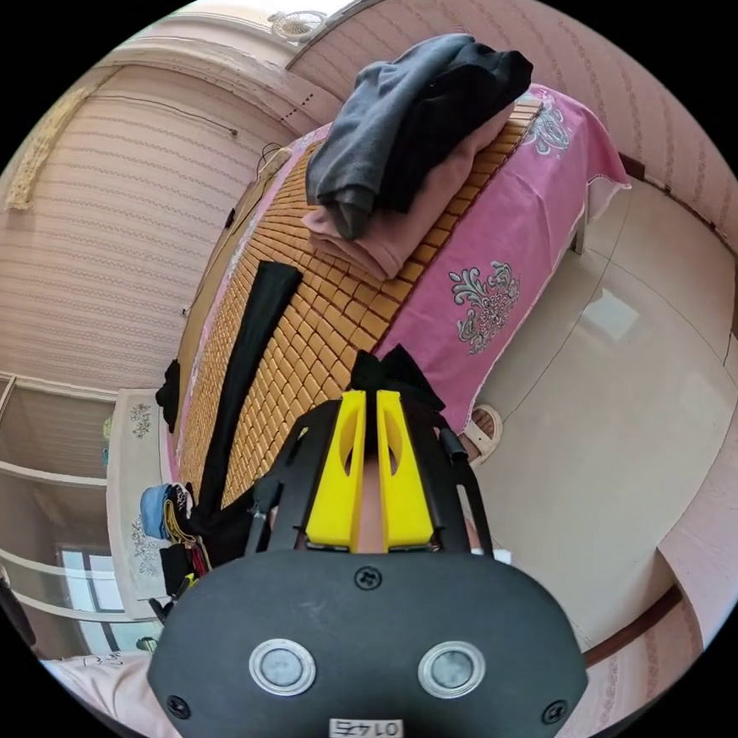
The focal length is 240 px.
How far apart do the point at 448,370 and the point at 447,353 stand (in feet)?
0.105

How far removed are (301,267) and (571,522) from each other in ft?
2.735

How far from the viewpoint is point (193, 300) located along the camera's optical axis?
1.512 meters

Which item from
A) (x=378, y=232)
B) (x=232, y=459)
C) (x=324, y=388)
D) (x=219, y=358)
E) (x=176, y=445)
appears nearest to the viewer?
(x=378, y=232)

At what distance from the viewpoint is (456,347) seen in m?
0.267

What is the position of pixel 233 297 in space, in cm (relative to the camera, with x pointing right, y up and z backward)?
(-42.3, 23.4, -67.6)

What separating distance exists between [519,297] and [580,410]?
398mm

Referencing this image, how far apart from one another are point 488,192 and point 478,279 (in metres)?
0.099

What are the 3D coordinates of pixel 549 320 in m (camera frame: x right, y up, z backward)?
(0.496, 0.146, -0.551)

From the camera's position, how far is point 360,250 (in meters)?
0.228

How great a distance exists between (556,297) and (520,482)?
0.523m

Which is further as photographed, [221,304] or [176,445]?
[176,445]

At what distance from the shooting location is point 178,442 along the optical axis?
112.9cm

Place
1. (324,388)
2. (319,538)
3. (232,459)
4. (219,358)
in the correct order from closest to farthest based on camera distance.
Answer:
(319,538), (324,388), (232,459), (219,358)

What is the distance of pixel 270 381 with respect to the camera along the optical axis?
1.273 ft

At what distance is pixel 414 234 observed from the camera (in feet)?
0.689

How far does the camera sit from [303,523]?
57 millimetres

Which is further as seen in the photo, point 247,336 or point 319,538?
point 247,336

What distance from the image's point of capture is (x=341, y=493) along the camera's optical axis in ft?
0.218

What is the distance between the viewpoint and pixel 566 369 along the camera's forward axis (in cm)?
49.8

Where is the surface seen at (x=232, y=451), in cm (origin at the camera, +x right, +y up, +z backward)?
(-31.6, -18.2, -47.5)

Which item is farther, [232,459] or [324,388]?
[232,459]

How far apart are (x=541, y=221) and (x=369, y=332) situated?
25.8cm
